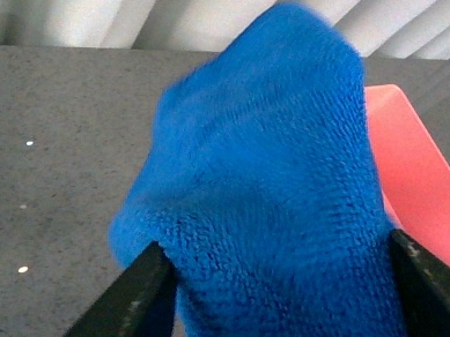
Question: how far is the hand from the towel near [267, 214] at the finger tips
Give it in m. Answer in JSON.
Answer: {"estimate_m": 0.007}

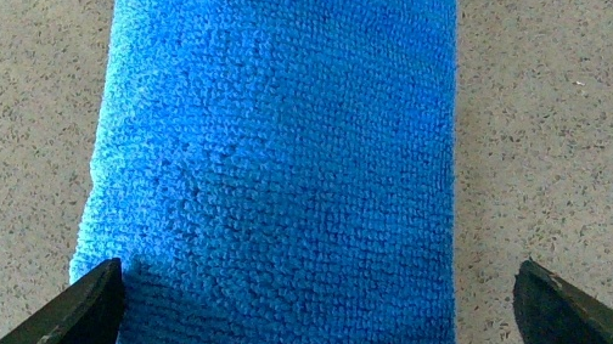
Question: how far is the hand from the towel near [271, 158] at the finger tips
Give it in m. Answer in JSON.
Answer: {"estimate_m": 0.027}

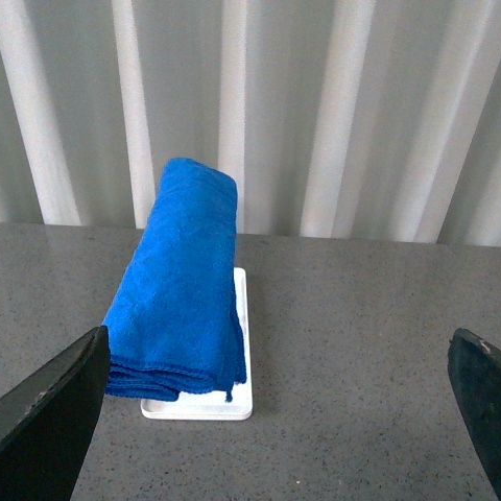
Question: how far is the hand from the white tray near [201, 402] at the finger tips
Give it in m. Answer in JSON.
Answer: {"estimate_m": 0.334}

